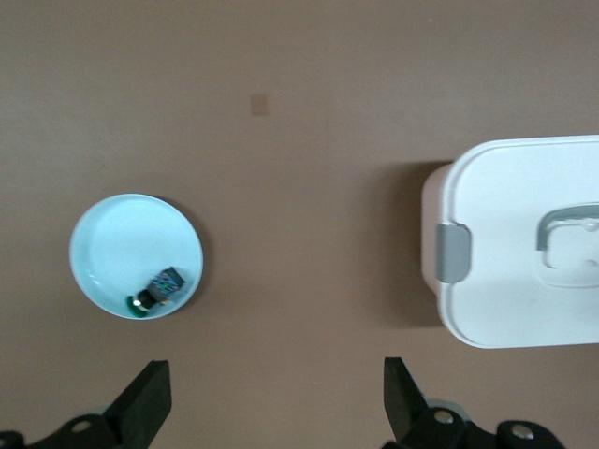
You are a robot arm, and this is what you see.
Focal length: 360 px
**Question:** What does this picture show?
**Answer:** It shows a top-down view of a plate with a small object on it and a lidded container on a plain brown surface, with two black gripper fingers at the bottom edge.

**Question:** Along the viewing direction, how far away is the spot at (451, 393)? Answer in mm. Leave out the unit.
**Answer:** 588

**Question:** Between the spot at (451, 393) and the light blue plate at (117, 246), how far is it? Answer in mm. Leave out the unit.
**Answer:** 573

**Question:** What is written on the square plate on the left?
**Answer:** The plate is round, not square, and no writing is visible on it.

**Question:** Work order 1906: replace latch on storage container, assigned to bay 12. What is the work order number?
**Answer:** The work order number is 1906.

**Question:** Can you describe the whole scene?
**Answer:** On a plain brown surface, a round light blue plate on the left holds a small dark object with a multicoloured pattern and a green part. On the right is a container with a white lid, a grey latch and a grey handle, partly cut off by the edge of the photo. Two black gripper fingers reach in from the bottom.

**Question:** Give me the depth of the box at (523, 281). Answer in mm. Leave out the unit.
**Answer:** 404

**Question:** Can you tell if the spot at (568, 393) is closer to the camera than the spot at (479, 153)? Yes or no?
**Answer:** no

